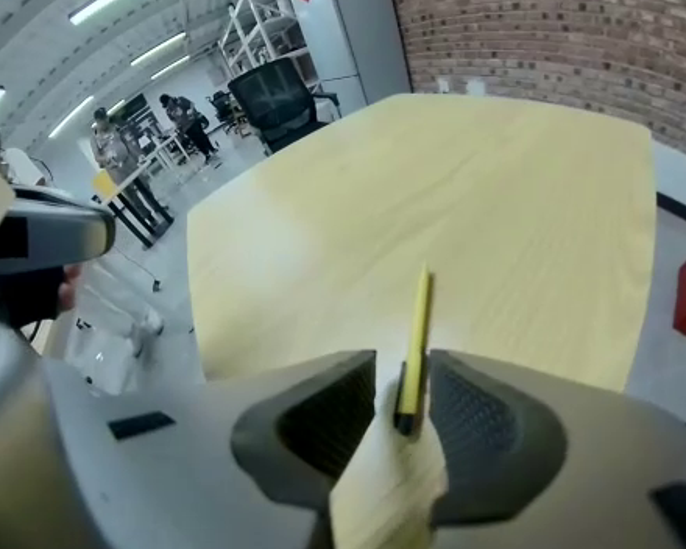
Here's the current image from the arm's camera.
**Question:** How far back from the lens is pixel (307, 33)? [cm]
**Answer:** 121.2

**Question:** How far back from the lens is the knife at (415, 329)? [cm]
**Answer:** 13.1

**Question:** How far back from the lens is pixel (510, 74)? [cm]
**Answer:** 82.9

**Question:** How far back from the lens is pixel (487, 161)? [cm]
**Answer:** 20.2

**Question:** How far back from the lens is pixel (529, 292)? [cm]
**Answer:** 11.5

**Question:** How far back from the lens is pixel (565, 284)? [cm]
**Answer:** 10.6

